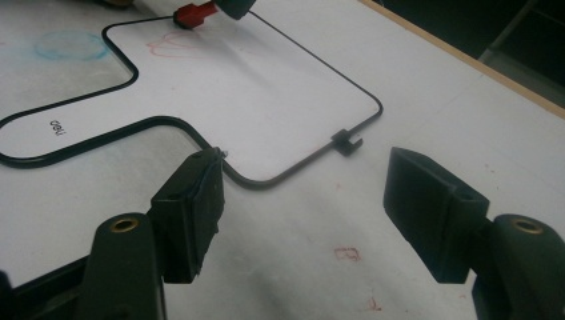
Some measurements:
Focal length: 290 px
Camera-to-spot at 188,163 range? Report lengths in inches.
3.5
Report the depth value at the spot at 245,123. Report lengths in inches.
8.0
Distance of the spot at 372,182 from the lens? Report lengths in inches.
7.8
What is the depth value of the spot at 497,47? Report lengths in inches.
53.7
Estimate how far the spot at 497,47 lies from the spot at 21,296 in the physical scene. Report lengths in inches.
70.2
Where along the depth axis is the spot at 180,95, counting from the camera? Report lengths in inches.
8.1
